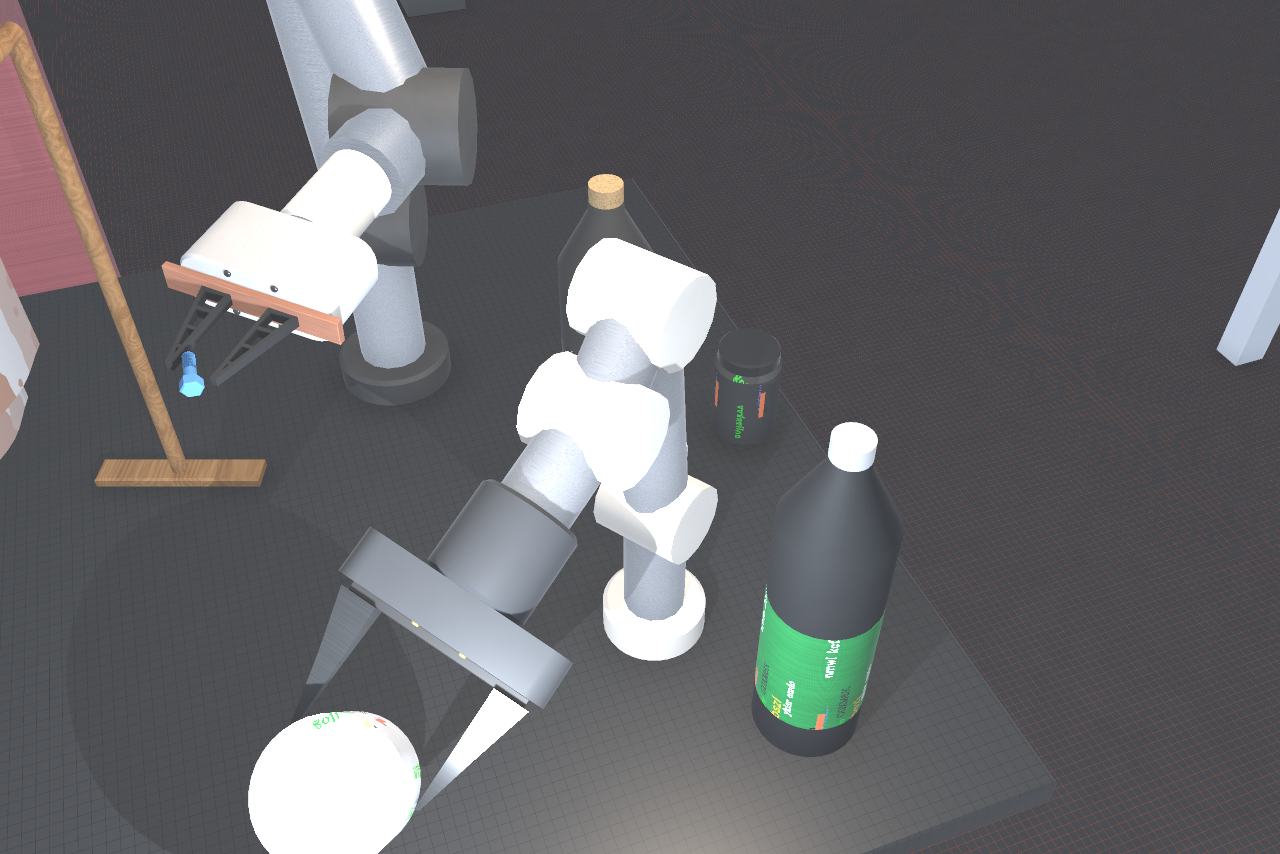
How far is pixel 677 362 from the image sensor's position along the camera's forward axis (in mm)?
747

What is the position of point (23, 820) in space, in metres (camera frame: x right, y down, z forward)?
(-0.470, 0.300, 0.875)

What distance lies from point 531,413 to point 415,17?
348.3 cm

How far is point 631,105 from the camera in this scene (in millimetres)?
3412

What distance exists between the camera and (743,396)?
1126 millimetres

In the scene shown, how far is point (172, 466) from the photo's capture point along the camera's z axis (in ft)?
3.68

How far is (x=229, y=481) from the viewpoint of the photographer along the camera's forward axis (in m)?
1.12

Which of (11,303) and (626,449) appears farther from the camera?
(11,303)

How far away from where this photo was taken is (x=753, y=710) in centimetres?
93.9

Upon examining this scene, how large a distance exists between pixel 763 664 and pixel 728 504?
10.21 inches

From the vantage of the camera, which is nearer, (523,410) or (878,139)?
(523,410)

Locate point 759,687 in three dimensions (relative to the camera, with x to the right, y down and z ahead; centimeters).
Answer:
(9.4, 20.6, 90.6)

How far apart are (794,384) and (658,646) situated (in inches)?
62.43

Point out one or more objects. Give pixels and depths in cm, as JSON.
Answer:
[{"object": "jar", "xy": [334, 785], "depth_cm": 63.3}, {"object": "bolt", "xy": [190, 377], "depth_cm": 69.5}]

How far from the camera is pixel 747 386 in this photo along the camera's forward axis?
3.663ft

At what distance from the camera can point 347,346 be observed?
123.7cm

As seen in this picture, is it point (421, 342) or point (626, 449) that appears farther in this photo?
point (421, 342)

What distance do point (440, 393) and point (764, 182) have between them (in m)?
2.04
